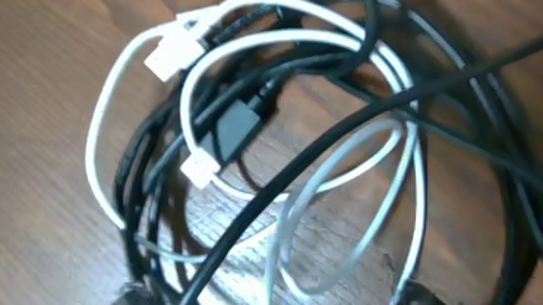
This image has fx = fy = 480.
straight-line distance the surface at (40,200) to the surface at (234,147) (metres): 0.109
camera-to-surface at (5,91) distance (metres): 0.235
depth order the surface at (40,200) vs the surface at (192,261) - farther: surface at (40,200)
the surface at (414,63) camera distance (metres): 0.177
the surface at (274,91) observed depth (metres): 0.190
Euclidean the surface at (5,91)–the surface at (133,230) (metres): 0.107
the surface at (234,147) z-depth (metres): 0.189
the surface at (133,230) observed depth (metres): 0.194
